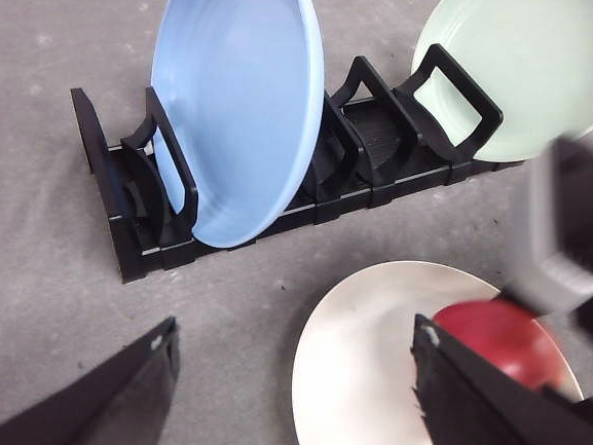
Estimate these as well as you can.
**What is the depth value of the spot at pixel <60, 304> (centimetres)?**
32.5 cm.

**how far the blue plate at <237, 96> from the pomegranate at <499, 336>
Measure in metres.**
0.228 m.

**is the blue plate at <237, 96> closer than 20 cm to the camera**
No.

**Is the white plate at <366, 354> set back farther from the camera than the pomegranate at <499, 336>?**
Yes.

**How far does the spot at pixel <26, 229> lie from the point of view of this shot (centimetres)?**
35.3 cm.

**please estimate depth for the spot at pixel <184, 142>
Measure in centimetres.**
38.3 cm.

